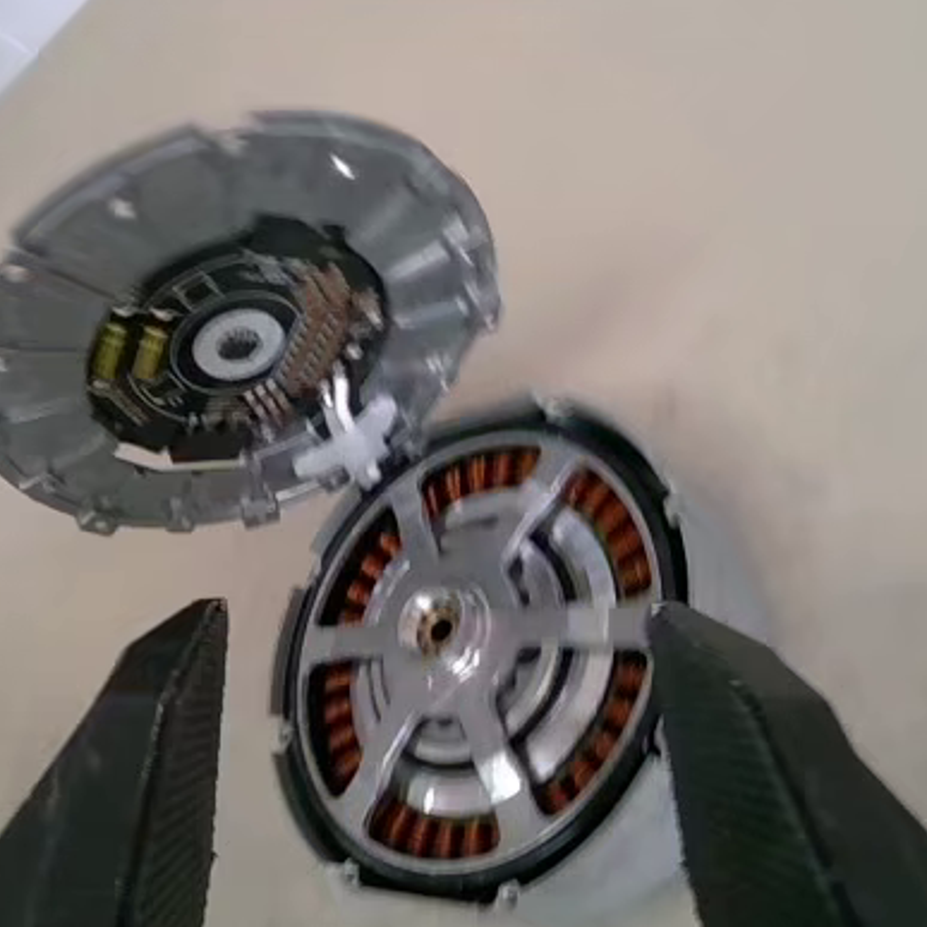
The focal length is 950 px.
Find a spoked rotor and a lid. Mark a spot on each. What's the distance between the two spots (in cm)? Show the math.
Spoked rotor: at (475, 652), depth: about 15.8 cm
Lid: at (228, 350), depth: about 16.3 cm
Offset across the image: about 6.6 cm
Depth offset = 16.3 - 15.8 = 0.5 cm
Straight-line distance = sqrt(offset across the image^2 + depth offset^2) = sqrt(6.6^2 + 0.5^2) = 6.6 cm
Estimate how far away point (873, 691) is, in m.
0.132
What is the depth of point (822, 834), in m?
0.069
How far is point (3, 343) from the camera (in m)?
0.142
